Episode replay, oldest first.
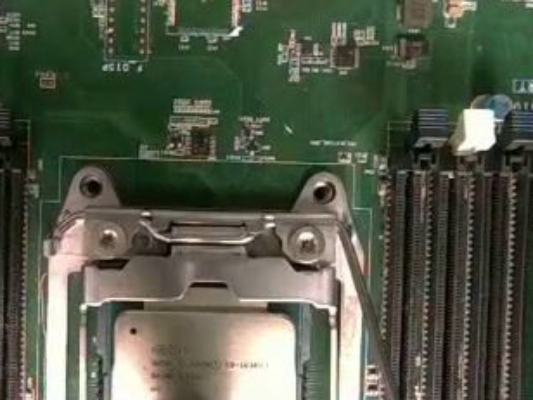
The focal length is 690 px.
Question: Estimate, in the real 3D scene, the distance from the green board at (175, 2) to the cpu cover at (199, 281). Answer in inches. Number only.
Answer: 2.6

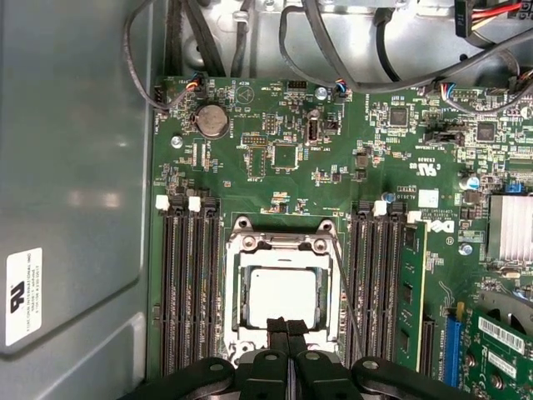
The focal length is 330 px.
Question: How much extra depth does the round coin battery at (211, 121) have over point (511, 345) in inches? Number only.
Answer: 1.9

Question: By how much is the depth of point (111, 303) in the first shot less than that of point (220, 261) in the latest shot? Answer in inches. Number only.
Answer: 2.4

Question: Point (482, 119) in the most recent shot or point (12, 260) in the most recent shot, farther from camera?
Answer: point (482, 119) in the most recent shot

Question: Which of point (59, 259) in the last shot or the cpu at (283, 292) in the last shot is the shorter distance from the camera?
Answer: point (59, 259) in the last shot

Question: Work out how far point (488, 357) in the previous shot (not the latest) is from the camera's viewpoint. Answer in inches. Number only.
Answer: 6.8

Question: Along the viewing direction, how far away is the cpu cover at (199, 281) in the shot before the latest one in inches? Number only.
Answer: 6.3

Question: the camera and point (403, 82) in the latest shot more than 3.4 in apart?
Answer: yes

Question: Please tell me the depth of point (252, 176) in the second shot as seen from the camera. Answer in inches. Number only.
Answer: 8.6

